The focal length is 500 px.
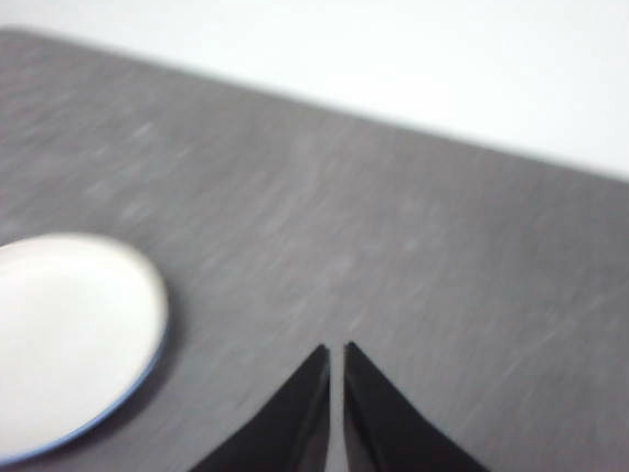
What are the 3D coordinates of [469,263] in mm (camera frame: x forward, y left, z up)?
(566, -178, -31)

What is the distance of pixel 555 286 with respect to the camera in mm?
549

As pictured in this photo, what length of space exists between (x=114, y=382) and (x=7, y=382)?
81 millimetres

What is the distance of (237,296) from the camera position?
49.9 cm

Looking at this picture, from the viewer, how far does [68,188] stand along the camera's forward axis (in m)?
0.602

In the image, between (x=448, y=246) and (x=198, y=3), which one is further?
(x=198, y=3)

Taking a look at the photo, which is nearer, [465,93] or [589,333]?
[589,333]

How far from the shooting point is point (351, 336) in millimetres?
473

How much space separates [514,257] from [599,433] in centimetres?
21.9

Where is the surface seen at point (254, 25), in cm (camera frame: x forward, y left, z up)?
(79.2, 9.4, 33.0)

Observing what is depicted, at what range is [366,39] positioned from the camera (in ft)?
2.438

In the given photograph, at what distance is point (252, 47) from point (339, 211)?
36.3 centimetres

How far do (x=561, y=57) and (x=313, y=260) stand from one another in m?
0.442

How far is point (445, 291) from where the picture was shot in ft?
1.735

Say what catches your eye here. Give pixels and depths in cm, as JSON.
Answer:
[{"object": "white plate", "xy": [55, 335], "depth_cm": 43.4}]

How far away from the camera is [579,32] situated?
2.085 feet

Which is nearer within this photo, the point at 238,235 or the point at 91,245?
the point at 91,245

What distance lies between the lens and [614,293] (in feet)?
1.797
